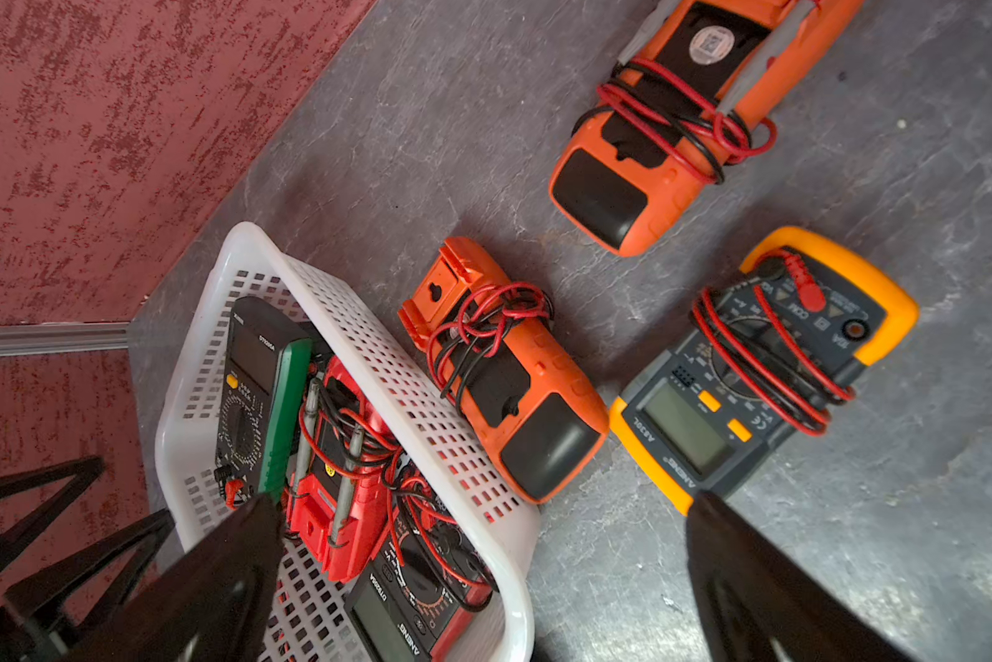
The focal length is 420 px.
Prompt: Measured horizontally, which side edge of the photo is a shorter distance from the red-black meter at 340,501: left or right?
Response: left

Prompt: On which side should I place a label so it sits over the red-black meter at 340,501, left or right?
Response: left

